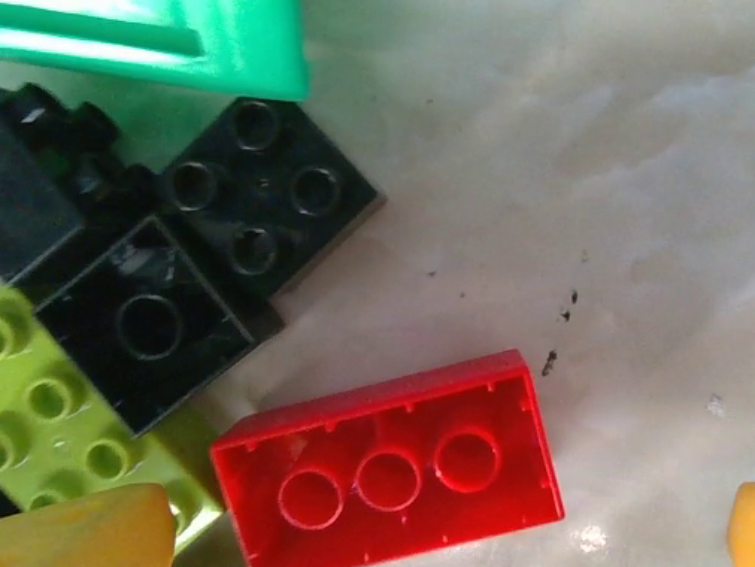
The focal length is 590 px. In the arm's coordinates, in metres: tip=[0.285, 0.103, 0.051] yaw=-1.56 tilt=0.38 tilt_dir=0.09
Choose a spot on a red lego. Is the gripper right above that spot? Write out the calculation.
Red lego: pixel (390, 467)
Where the gripper would land: (456, 461)
Error right in the picture: about -0.013 m
Error up in the picture: about -0.003 m
Picture right, in the arm's axes = (cos(yaw), sin(yaw)) = (cos(-1.56), sin(-1.56)) = (0.011, -1.000)
Picture up, in the arm's axes = (-sin(yaw), cos(yaw)) = (1.000, 0.011)
Move = error right * picture right + error up * picture up = -0.013 * (0.011, -1.000) + (-0.003) * (1.000, 0.011) = (-0.003, 0.013) m
Goal = tip + move = (0.285, 0.103) + (-0.003, 0.013) = (0.282, 0.116) m
Distance to move = sqrt((-0.003)^2 + 0.013^2) = 0.013 m
Lined up (within 0.02 m)? 0.013 < 0.02, so yes
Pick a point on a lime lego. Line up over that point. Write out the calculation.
Lime lego: pixel (47, 420)
Where the gripper would land: (456, 461)
Error right in the picture: about -0.078 m
Error up in the picture: about 0.009 m
Picture right, in the arm's axes = (cos(yaw), sin(yaw)) = (cos(-1.56), sin(-1.56)) = (0.011, -1.000)
Picture up, in the arm's axes = (-sin(yaw), cos(yaw)) = (1.000, 0.011)
Move = error right * picture right + error up * picture up = -0.078 * (0.011, -1.000) + 0.009 * (1.000, 0.011) = (0.008, 0.078) m
Goal = tip + move = (0.285, 0.103) + (0.008, 0.078) = (0.293, 0.181) m
Distance to move = sqrt(0.008^2 + 0.078^2) = 0.078 m
Lined up to begin with (within 0.02 m)? 0.078 >= 0.02, so no
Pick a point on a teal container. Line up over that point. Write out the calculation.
Teal container: pixel (196, 2)
Where the gripper would land: (456, 461)
Error right in the picture: about -0.038 m
Error up in the picture: about 0.079 m
Picture right, in the arm's axes = (cos(yaw), sin(yaw)) = (cos(-1.56), sin(-1.56)) = (0.011, -1.000)
Picture up, in the arm's axes = (-sin(yaw), cos(yaw)) = (1.000, 0.011)
Move = error right * picture right + error up * picture up = -0.038 * (0.011, -1.000) + 0.079 * (1.000, 0.011) = (0.079, 0.039) m
Goal = tip + move = (0.285, 0.103) + (0.079, 0.039) = (0.364, 0.142) m
Distance to move = sqrt(0.079^2 + 0.039^2) = 0.088 m
Lined up to begin with (within 0.02 m)? 0.088 >= 0.02, so no
